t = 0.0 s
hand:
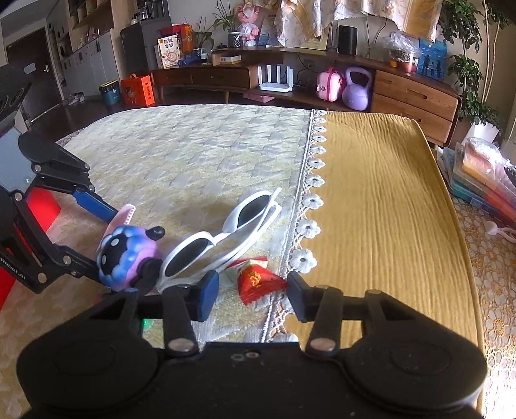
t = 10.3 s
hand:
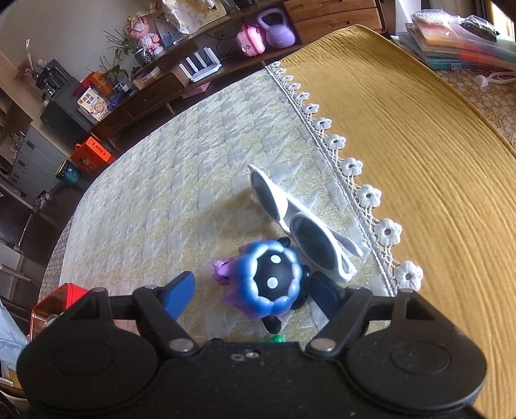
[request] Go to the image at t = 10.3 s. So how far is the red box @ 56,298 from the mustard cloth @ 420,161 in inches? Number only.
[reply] 17.1
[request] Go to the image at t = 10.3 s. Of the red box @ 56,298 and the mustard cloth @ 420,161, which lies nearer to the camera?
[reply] mustard cloth
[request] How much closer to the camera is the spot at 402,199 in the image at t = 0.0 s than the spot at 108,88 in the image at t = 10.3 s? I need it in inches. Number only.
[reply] 56.2
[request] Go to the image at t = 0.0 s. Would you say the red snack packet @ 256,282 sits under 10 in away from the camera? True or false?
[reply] True
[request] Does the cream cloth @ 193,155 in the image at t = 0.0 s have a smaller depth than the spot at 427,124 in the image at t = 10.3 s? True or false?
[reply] False
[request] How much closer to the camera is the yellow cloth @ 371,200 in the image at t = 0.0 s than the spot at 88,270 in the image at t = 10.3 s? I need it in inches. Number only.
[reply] 3.3
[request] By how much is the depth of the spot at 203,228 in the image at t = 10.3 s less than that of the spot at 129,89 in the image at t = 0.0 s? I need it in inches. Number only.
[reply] 68.5
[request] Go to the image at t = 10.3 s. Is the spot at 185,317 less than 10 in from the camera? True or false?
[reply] True
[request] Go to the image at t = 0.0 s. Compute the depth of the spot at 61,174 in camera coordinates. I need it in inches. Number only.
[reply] 6.3
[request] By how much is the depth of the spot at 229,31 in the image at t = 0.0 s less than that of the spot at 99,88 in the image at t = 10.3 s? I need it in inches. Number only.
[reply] 8.9
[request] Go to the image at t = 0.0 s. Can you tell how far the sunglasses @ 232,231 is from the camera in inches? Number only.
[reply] 7.2
